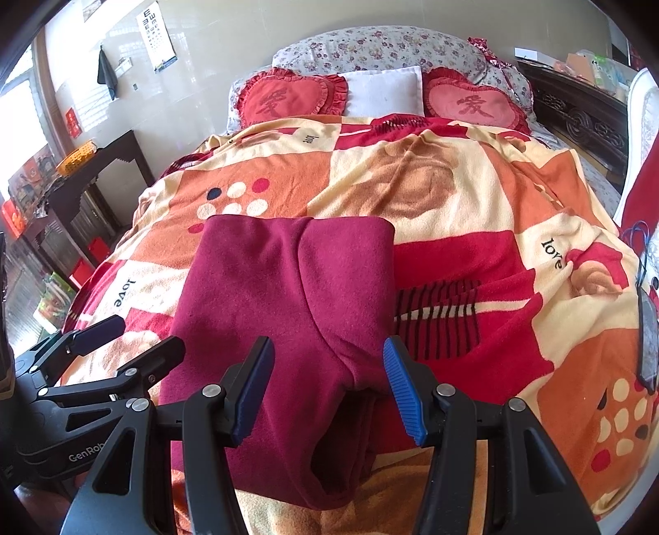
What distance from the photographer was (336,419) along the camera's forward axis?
0.136 m

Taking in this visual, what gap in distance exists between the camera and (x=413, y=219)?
0.292 metres

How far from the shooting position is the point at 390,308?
0.572 feet

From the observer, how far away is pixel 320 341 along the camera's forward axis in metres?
0.167

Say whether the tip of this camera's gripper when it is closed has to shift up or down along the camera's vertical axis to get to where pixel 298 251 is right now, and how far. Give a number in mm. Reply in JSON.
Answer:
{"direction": "up", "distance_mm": 59}

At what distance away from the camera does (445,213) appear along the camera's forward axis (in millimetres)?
285

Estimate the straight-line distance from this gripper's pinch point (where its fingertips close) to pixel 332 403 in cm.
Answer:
3.5

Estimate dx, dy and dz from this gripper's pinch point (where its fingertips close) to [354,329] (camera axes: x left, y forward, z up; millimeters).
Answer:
(-15, 37, 1)

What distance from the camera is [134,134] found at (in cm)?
116.8

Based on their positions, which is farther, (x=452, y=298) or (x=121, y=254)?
(x=121, y=254)

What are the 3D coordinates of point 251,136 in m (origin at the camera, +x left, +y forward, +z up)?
(0.194, 0.531, 0.342)

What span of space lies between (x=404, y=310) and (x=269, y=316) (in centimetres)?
11.6

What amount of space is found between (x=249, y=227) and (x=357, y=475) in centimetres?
24.4

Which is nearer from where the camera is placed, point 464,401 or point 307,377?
point 464,401

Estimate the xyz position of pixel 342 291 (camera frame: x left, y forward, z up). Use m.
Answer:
(-0.009, 0.186, -0.011)

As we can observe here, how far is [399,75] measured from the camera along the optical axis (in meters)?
0.660

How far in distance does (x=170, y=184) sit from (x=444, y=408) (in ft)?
1.907

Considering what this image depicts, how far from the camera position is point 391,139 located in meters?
0.401

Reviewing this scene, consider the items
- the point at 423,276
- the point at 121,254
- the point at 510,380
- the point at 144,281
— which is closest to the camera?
the point at 510,380

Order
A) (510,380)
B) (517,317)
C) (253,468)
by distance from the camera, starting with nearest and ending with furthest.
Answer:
(253,468) < (510,380) < (517,317)

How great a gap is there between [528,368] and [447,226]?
0.184m

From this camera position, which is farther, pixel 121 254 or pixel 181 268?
pixel 121 254

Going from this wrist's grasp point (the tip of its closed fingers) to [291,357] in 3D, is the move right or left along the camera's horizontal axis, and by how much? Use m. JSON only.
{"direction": "left", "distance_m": 0.027}

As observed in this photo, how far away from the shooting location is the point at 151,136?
47.53 inches

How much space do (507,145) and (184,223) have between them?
68.9 cm

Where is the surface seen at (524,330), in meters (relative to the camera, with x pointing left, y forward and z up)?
(-0.184, 0.184, -0.051)

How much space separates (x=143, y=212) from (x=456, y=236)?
63.2 centimetres
